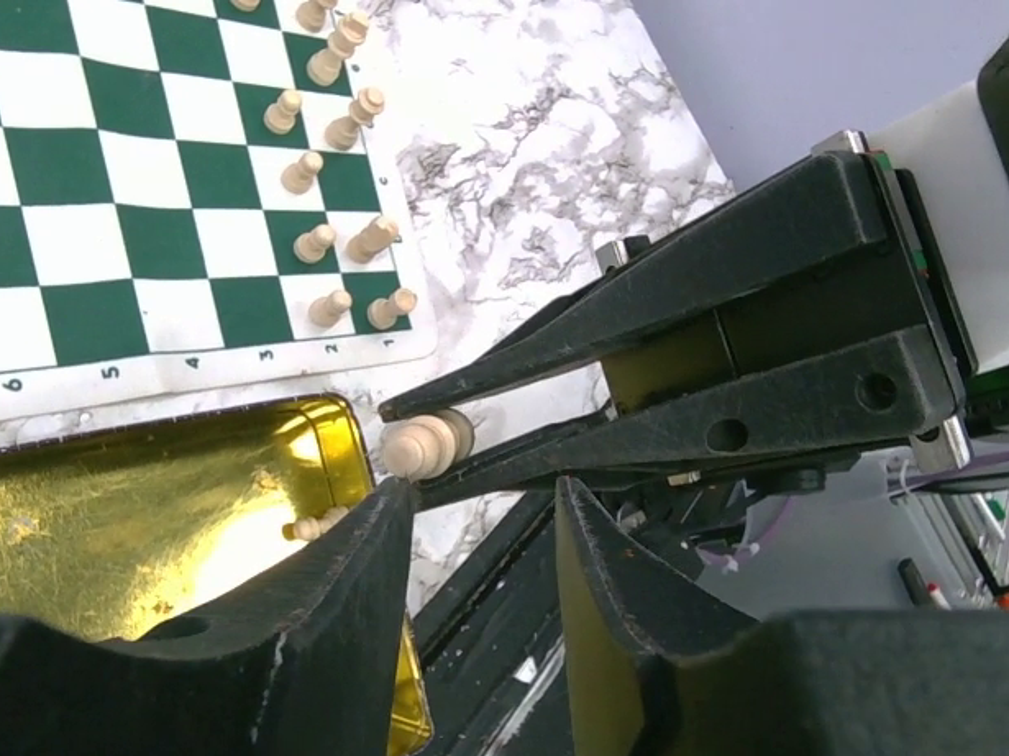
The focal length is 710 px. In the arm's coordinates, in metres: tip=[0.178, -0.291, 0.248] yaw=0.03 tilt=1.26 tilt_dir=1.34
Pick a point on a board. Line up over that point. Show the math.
Board: pixel (63, 220)
Going straight down, the gripper lands at: (182, 561)
Error right in the image ≈ -0.071 m
Error up in the image ≈ 0.147 m
Image right, in the arm's axes = (cos(yaw), sin(yaw)) = (cos(0.03), sin(0.03)) = (1.000, 0.030)
Image up, in the arm's axes = (-sin(yaw), cos(yaw)) = (-0.030, 1.000)
Move = error right × image right + error up × image up = -0.071 × (1.000, 0.030) + 0.147 × (-0.030, 1.000) = (-0.075, 0.145) m
Target = tip + move = (0.178, -0.291) + (-0.075, 0.145) = (0.103, -0.146) m
Distance to move = √((-0.075)² + 0.145²) = 0.163 m
Already lined up (within 0.02 m)? 0.163 ≥ 0.02, so no
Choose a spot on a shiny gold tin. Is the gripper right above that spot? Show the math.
Shiny gold tin: pixel (87, 532)
Going straight down, the gripper lands at: (182, 561)
Error right in the image ≈ -0.040 m
Error up in the image ≈ 0.010 m
Image right, in the arm's axes = (cos(yaw), sin(yaw)) = (cos(0.03), sin(0.03)) = (1.000, 0.030)
Image up, in the arm's axes = (-sin(yaw), cos(yaw)) = (-0.030, 1.000)
Move = error right × image right + error up × image up = -0.040 × (1.000, 0.030) + 0.010 × (-0.030, 1.000) = (-0.040, 0.009) m
Target = tip + move = (0.178, -0.291) + (-0.040, 0.009) = (0.138, -0.282) m
Distance to move = √((-0.040)² + 0.009²) = 0.041 m
Lined up (within 0.02 m)? 0.041 ≥ 0.02, so no
